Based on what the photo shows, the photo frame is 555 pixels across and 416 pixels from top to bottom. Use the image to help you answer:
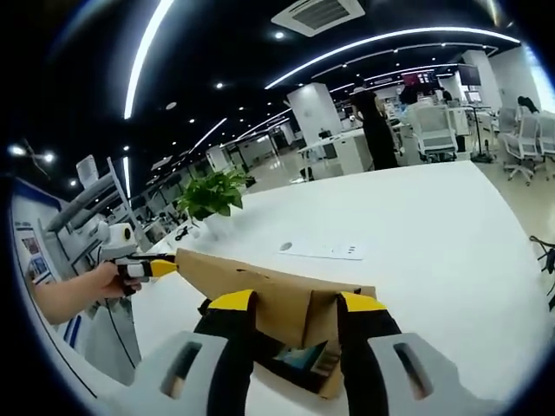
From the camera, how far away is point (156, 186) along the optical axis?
15.375ft

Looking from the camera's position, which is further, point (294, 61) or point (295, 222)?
point (294, 61)

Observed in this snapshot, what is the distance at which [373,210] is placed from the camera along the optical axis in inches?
21.38

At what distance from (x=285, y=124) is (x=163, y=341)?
237.72 inches

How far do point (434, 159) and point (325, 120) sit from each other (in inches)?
152.72

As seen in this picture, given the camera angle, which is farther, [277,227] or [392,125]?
[392,125]

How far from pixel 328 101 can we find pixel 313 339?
6.094 meters

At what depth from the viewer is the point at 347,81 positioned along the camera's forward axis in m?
4.811

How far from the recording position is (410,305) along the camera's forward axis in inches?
9.01

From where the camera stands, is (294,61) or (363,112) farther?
(294,61)

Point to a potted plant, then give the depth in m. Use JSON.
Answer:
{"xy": [212, 191], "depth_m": 0.734}

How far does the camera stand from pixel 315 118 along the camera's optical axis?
4.985 meters

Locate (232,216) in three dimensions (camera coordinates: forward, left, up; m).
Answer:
(1.117, 0.377, -0.026)

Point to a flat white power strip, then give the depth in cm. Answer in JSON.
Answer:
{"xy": [321, 250], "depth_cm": 47.8}

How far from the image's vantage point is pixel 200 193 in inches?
29.35

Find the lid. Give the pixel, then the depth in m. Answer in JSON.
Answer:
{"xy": [260, 282], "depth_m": 0.127}

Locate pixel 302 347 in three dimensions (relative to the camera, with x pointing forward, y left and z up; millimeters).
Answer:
(89, -6, -83)

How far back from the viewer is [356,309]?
0.079m

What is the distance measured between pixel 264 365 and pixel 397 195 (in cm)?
61.7

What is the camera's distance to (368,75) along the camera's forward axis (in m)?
4.369
